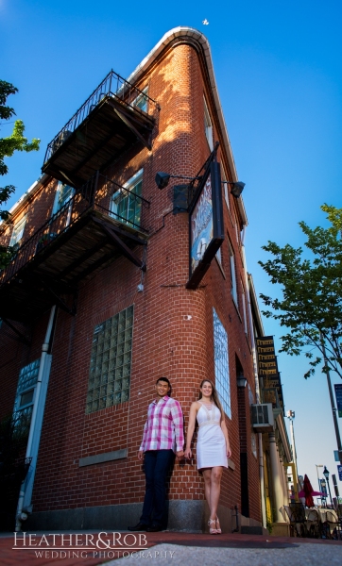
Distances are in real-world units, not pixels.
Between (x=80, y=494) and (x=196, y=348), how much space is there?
11.4ft

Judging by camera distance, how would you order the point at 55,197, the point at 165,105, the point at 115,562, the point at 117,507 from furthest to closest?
the point at 55,197 → the point at 165,105 → the point at 117,507 → the point at 115,562

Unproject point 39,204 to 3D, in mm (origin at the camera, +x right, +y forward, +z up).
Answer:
(-4815, 15938, 2882)

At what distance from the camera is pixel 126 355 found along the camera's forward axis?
837cm

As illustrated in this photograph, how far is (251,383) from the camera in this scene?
14156mm

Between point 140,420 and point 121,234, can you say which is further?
point 121,234

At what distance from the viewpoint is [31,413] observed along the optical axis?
10453mm

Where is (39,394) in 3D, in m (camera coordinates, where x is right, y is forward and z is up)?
(-3.09, 10.22, -2.62)

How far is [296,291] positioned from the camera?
13.2m

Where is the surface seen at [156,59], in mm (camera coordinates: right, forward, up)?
(-406, 12086, 6190)

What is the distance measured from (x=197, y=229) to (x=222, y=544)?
5275mm

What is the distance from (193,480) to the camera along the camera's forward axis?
615cm

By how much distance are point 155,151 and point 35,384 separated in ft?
21.2

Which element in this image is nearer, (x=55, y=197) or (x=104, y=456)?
(x=104, y=456)

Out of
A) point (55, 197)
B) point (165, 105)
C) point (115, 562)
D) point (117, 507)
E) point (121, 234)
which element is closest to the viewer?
point (115, 562)

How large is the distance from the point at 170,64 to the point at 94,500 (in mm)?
10408

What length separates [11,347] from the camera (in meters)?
13.3

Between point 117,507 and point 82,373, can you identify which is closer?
point 117,507

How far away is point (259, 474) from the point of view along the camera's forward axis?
12.6 metres

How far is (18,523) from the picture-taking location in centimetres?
878

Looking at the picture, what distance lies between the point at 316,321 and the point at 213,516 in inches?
353

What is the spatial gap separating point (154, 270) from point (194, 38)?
23.2ft

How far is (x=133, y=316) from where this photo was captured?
8.57 m
